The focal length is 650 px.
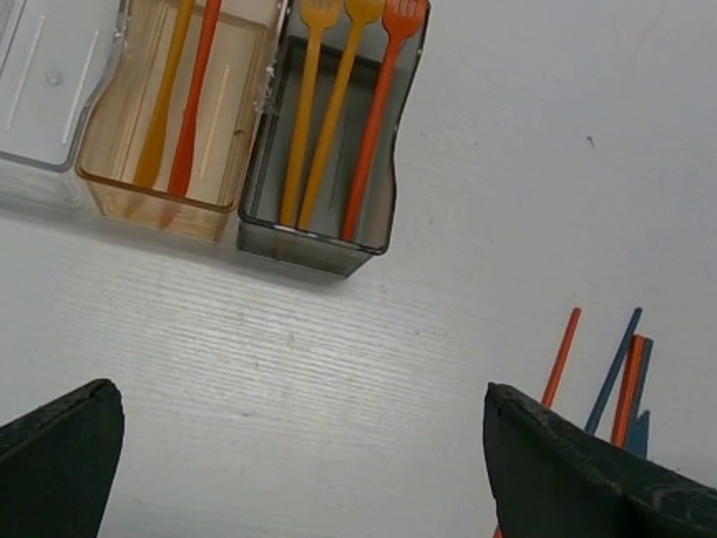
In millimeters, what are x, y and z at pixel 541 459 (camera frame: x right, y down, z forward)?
(30, 31, 106)

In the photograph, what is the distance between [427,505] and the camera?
1.242 feet

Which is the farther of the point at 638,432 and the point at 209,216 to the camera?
the point at 638,432

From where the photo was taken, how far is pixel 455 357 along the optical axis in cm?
40.8

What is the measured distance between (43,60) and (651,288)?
1.376ft

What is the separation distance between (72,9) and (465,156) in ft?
0.87

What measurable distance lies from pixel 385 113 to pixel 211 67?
0.12 metres

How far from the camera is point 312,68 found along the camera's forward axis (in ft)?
1.24

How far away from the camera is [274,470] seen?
36.1 cm

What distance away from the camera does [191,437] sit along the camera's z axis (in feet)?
1.16

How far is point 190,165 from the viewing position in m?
0.38

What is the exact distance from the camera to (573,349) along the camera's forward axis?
0.43 meters

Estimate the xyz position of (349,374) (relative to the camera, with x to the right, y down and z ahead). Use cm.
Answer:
(-0.6, 6.3, 38.7)

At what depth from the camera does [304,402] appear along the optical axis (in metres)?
0.38

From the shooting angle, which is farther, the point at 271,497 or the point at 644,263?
the point at 644,263

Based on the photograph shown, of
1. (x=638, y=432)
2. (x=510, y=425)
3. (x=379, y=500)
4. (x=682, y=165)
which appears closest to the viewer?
(x=510, y=425)

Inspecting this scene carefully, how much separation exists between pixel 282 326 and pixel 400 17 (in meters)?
0.19

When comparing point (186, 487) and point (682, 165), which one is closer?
point (186, 487)

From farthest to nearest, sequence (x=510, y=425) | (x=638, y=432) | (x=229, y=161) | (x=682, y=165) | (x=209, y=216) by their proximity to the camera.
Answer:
(x=682, y=165)
(x=638, y=432)
(x=229, y=161)
(x=209, y=216)
(x=510, y=425)

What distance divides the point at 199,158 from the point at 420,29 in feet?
0.49

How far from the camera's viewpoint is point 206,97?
16.10 inches

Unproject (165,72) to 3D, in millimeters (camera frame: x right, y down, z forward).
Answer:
(-108, -109, 367)

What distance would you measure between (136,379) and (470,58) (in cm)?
31.0
